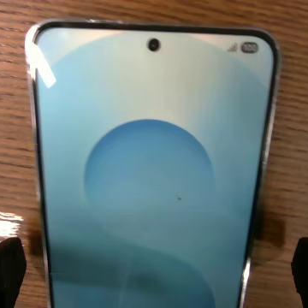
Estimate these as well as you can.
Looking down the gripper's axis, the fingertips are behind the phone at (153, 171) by 6 millimetres.
